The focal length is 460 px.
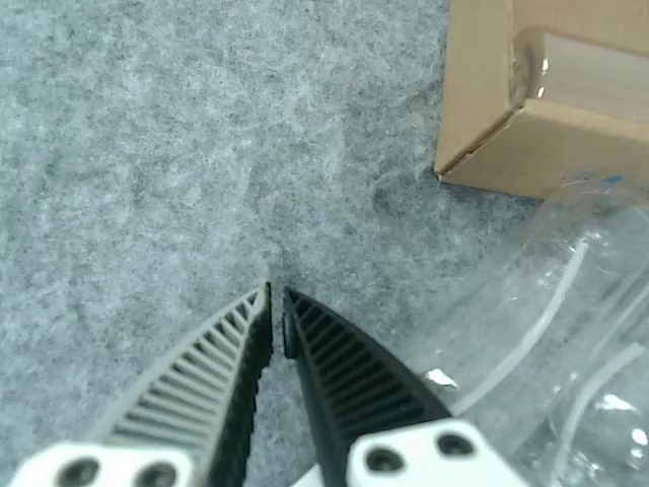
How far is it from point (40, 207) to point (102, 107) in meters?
0.046

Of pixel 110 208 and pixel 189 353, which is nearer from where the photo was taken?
pixel 189 353

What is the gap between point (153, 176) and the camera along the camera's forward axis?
179 millimetres

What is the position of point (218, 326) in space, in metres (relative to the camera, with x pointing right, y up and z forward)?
(-0.027, -0.021, 0.119)

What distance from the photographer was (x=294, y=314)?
0.424 ft

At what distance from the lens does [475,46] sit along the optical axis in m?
0.179

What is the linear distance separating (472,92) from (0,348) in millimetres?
194

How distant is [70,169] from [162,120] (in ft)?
0.131

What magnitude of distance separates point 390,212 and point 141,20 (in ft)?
0.432

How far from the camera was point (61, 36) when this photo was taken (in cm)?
18.8

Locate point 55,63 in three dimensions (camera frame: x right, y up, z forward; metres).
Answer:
(-0.109, 0.075, 0.186)

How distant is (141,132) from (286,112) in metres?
0.059

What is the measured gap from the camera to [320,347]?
115 millimetres

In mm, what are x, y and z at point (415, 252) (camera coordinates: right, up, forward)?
(37, -2, 185)

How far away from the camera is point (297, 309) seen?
133mm

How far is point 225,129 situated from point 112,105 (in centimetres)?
4.6

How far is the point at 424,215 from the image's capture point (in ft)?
0.617

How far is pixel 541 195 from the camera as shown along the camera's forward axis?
0.192 metres

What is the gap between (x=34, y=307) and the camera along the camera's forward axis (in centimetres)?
16.6

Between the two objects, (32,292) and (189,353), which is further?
(32,292)

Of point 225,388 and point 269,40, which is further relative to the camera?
point 269,40
